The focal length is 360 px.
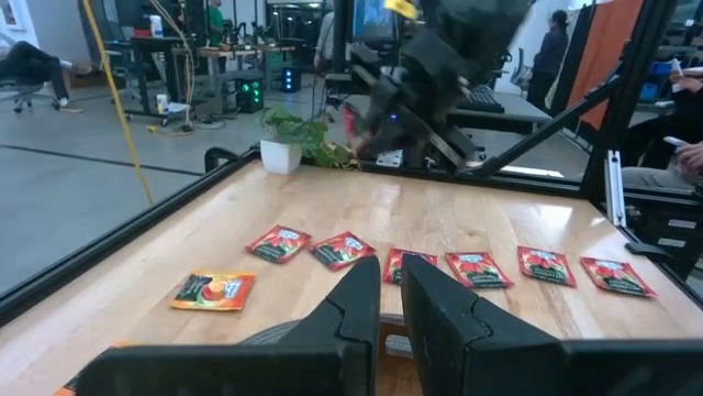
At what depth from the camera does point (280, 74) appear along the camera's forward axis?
5.470 m

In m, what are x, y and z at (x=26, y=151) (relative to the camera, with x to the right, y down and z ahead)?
(-3.107, -0.480, 3.337)

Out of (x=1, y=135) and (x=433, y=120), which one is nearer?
(x=433, y=120)

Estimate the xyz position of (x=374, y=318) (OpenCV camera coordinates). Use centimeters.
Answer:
(0.4, 2.3, 6.9)

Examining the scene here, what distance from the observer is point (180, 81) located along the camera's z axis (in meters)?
4.645

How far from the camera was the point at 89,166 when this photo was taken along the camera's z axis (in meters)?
3.065

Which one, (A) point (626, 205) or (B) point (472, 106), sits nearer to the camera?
(A) point (626, 205)

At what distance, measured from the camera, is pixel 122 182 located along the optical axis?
281.9 cm

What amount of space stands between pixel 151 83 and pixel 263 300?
5339mm

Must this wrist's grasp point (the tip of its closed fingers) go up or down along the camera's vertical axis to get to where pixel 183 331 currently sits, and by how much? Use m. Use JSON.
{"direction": "down", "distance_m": 0.107}

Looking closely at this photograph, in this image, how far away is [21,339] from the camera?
321 millimetres

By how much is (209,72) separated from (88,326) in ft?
17.230

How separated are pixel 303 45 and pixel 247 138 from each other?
1863mm

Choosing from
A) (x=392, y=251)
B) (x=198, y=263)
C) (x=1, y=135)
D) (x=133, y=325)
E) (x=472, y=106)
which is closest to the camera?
(x=133, y=325)

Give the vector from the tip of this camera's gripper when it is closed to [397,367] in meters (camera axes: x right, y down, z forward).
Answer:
(0.026, 0.123, 0.193)

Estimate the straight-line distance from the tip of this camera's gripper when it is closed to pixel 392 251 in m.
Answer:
0.392

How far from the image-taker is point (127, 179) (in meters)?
2.872

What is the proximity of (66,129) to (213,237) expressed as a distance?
4.804 m

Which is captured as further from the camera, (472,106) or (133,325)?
(472,106)

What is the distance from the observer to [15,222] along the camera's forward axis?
2.169 metres

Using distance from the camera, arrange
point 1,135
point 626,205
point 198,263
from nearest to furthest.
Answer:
point 198,263 < point 626,205 < point 1,135

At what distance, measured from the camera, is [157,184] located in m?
2.820

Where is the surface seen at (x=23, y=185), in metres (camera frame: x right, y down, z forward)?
(-2.503, -0.125, 2.662)

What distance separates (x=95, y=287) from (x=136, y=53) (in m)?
4.932

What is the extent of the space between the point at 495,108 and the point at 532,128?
0.467 ft

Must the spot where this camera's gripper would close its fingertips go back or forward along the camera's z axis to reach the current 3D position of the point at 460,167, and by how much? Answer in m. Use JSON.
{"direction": "forward", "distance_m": 0.280}

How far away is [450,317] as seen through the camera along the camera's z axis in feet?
0.218
